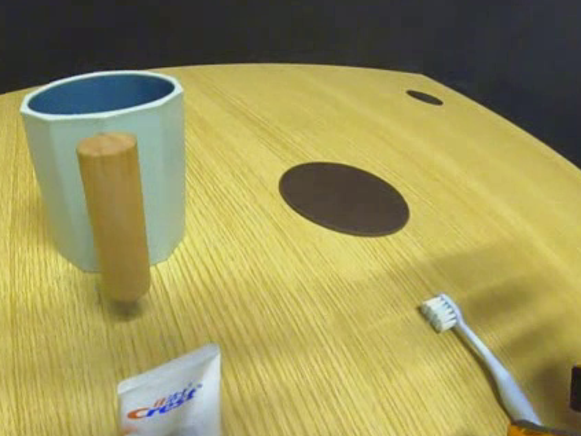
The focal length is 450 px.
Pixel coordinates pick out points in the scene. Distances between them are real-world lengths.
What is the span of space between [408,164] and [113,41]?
397 mm

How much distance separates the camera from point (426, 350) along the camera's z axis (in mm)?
188

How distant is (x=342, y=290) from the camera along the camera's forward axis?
0.692 ft

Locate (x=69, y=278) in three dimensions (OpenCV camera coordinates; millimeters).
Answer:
(-105, 30, 187)

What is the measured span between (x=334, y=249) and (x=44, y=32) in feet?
1.537

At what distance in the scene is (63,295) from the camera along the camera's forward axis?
0.585ft

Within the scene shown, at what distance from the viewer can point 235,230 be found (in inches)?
9.37

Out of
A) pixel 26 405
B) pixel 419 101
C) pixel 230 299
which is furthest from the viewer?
pixel 419 101

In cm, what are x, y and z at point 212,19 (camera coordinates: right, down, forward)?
(-7.8, -31.1, 53.3)

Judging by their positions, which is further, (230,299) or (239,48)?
(239,48)

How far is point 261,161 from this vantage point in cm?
31.3

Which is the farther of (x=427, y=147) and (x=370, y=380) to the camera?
(x=427, y=147)

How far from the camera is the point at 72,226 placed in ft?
0.579

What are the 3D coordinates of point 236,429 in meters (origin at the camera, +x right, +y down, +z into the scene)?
(-0.016, 0.085, 0.138)

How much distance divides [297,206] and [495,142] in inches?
13.37

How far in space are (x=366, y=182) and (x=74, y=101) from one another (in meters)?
0.196

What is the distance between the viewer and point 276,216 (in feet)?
0.837

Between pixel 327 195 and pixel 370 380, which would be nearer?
pixel 370 380

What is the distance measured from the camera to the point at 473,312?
216 mm

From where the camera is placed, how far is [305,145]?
35.0 cm

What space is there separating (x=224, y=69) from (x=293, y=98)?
139 millimetres

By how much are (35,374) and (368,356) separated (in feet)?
0.465

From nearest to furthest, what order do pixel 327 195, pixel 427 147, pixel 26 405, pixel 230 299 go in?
pixel 26 405
pixel 230 299
pixel 327 195
pixel 427 147
